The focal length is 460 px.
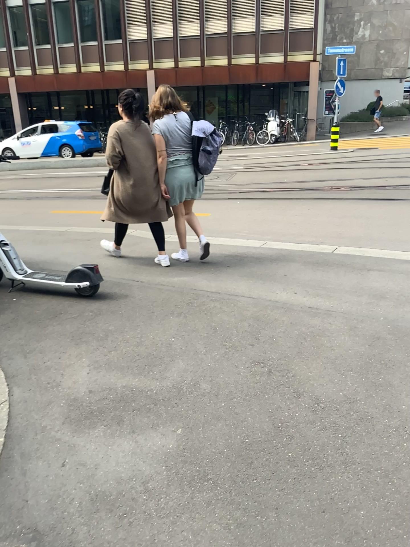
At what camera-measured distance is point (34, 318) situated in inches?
136

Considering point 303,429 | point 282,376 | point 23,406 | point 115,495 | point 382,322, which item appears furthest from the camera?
point 382,322

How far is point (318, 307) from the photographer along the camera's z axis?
3373 mm

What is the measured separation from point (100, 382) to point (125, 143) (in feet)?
8.26

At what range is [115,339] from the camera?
3.03m

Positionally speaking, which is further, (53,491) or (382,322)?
(382,322)

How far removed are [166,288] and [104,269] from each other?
91 cm

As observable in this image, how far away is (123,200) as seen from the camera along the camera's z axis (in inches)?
173

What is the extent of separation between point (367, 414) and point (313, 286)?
1.70 meters

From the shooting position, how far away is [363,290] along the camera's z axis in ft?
11.9

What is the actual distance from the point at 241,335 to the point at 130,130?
2339 mm

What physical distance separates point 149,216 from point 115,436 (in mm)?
2619

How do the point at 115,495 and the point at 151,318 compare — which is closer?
the point at 115,495

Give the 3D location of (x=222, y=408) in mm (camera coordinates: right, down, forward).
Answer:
(90, 708, 2291)

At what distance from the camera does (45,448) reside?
2059 mm

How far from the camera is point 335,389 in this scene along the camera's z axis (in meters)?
2.39

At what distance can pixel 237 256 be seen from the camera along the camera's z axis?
470 cm

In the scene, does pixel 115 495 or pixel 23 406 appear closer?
pixel 115 495

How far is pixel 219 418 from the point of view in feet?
7.26

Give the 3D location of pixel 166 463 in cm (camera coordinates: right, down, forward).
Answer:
(-16, 84, 194)

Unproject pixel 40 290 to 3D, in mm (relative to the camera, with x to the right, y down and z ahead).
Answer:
(-1428, 202, 3975)

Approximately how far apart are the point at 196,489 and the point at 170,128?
3220 millimetres

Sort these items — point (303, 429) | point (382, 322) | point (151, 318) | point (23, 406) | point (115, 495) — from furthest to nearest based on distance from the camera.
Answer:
1. point (151, 318)
2. point (382, 322)
3. point (23, 406)
4. point (303, 429)
5. point (115, 495)
